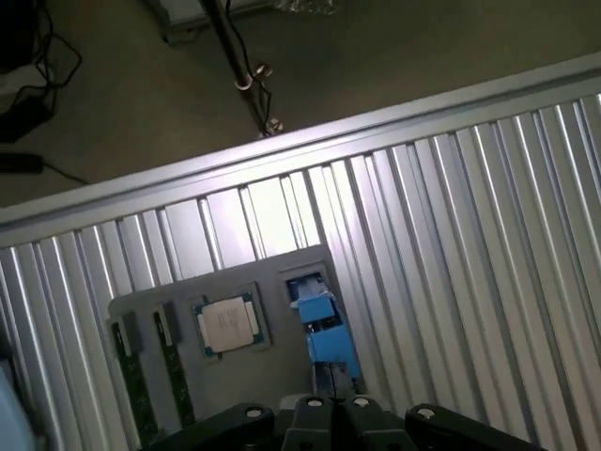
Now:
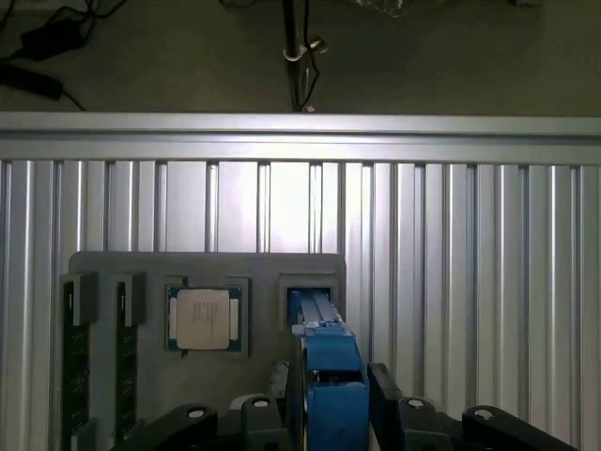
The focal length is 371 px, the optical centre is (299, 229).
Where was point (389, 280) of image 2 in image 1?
[368, 253]
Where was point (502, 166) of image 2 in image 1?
[435, 137]
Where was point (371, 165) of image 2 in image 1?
[329, 165]
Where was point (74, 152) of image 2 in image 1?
[88, 220]
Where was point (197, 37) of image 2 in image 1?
[153, 80]
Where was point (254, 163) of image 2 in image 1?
[235, 189]
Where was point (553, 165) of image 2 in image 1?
[475, 126]
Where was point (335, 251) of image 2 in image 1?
[319, 242]
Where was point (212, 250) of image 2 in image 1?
[220, 268]
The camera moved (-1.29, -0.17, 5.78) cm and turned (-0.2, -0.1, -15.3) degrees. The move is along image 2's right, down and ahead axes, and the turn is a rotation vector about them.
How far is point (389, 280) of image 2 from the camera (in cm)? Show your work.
Match in image 1: (368, 253)
Lens distortion: small
With the camera's turn undone = (368, 253) rotated by (0.2, 0.1, 15.3) degrees = (360, 269)
Parallax in x = 360 - 389 = -29 px
Pixels from centre = 360 - 299 = 61 px
Depth = (focal length * move right - pixels from centre * move ahead) / parallax = (371 * (-1.29) - 61 * 5.78) / (-29) = (-478.59 - 352.58) / (-29) = -831.17 / (-29) = 28.7 cm
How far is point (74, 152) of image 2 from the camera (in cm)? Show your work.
Match in image 1: (88, 220)
Lens distortion: small
With the camera's turn undone = (88, 220) rotated by (0.2, 0.1, 15.3) degrees = (99, 163)
Parallax in x = 99 - 74 = 25 px
Pixels from centre = 99 - 299 = -200 px
Depth = (focal length * move right - pixels from centre * move ahead) / parallax = (371 * (-1.29) - (-200) * 5.78) / 25 = (-478.59 - (-1156)) / 25 = 677.41 / 25 = 27.1 cm
